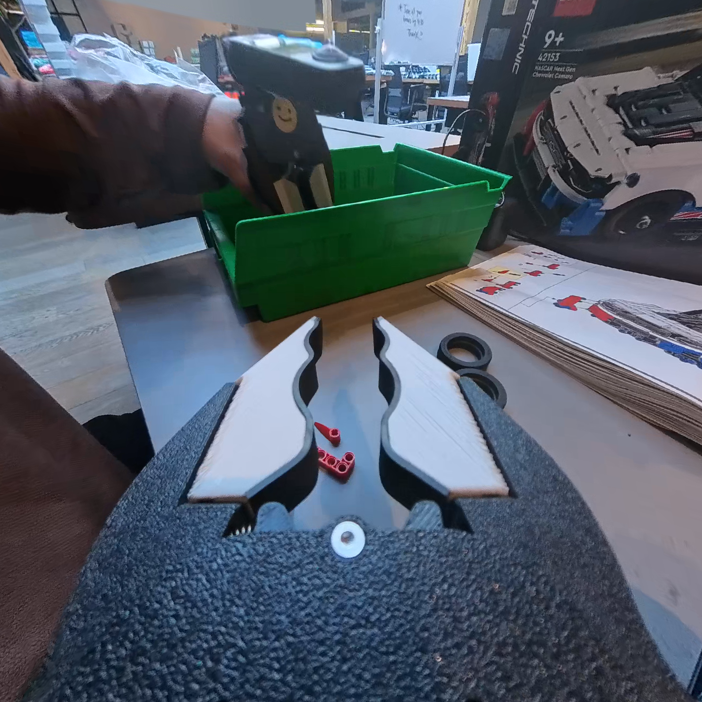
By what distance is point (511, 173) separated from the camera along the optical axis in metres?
0.41

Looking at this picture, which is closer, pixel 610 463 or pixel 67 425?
pixel 610 463

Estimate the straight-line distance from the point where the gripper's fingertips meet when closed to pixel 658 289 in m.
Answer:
0.34

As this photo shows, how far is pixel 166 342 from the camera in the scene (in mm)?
273

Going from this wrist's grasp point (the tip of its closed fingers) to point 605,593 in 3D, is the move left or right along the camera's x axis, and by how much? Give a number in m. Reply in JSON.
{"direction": "right", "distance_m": 0.043}

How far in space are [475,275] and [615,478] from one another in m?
0.23

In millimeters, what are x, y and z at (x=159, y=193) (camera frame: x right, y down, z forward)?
(-209, -172, 322)

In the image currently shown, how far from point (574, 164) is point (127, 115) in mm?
475

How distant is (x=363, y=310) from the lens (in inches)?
12.11

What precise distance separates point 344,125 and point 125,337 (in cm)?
83.5

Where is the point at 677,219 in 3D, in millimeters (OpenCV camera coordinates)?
(334, -135, 301)

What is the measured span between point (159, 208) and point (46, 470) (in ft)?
0.97

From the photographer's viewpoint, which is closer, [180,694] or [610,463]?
[180,694]

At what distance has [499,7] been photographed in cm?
34.0

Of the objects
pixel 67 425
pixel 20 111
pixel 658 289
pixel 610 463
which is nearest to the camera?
pixel 610 463

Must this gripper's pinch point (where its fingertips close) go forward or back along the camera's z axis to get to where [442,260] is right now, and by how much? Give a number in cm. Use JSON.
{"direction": "forward", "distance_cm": 19.1}

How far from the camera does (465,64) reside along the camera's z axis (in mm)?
3466

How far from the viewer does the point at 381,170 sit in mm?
440

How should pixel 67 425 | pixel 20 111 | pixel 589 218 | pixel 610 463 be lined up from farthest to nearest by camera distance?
pixel 589 218, pixel 20 111, pixel 67 425, pixel 610 463

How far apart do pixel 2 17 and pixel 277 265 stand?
6.03 meters

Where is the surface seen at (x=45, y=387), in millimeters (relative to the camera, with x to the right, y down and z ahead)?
(-1150, 136, 1110)

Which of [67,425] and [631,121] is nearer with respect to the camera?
[67,425]

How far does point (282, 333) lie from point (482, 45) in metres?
0.44

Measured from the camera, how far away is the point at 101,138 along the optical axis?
268mm

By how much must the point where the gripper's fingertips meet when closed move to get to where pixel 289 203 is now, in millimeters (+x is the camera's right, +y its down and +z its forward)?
(-60, -130, 133)

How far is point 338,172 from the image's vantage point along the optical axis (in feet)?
1.35

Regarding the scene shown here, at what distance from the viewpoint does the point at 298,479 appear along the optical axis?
0.228 ft
